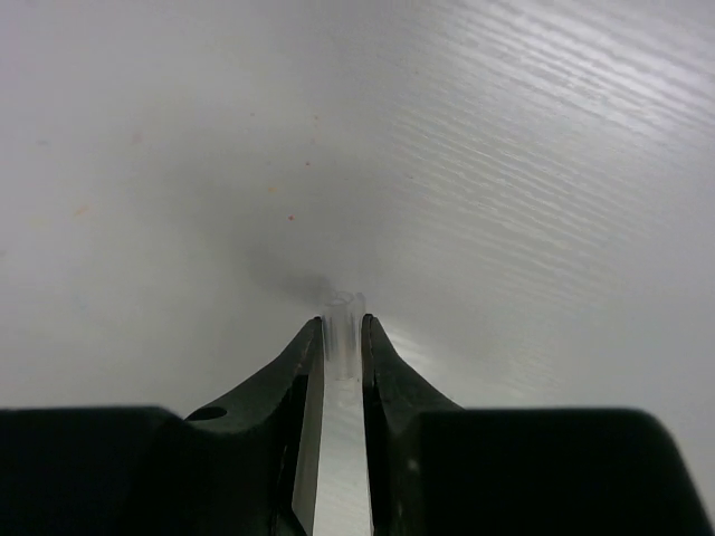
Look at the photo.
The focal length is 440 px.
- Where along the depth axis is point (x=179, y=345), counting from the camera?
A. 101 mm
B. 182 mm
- B
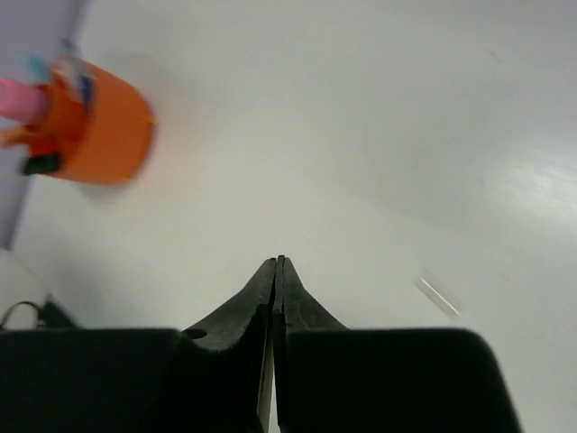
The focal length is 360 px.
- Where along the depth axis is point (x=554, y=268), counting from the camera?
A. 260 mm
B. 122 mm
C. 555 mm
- A
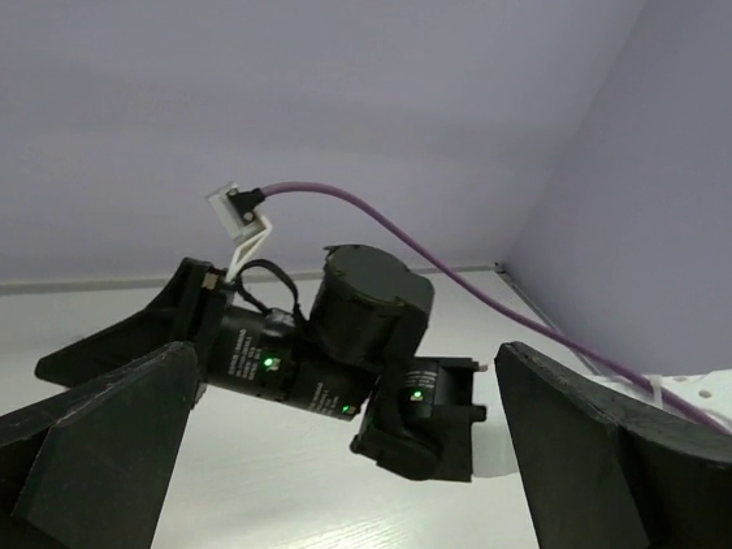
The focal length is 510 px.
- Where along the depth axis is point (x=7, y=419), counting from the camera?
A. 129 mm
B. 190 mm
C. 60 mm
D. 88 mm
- D
